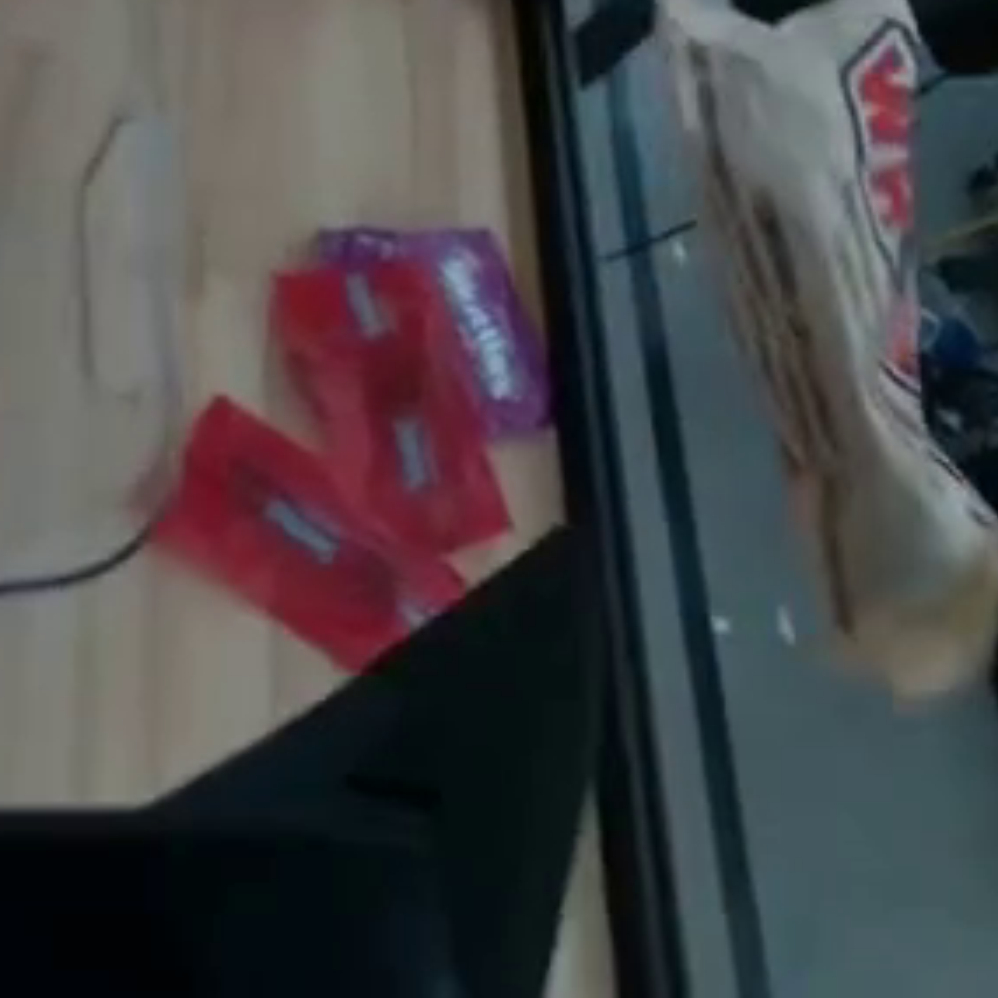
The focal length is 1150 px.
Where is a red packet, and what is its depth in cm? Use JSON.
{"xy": [260, 520], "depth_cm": 35.9}
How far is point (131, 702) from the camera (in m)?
0.316
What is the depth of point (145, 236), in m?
0.376
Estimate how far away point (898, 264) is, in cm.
11.4
